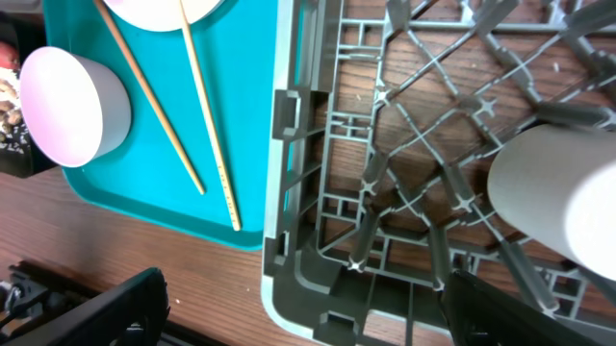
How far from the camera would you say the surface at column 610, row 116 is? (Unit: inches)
5.4 inches

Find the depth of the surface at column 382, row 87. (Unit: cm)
24.0 centimeters

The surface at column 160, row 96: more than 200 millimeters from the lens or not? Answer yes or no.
yes

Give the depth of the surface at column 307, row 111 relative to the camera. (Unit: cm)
21.4 centimeters

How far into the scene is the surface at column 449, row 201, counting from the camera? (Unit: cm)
18.0 centimeters

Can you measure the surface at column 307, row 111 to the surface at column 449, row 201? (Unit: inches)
4.2 inches

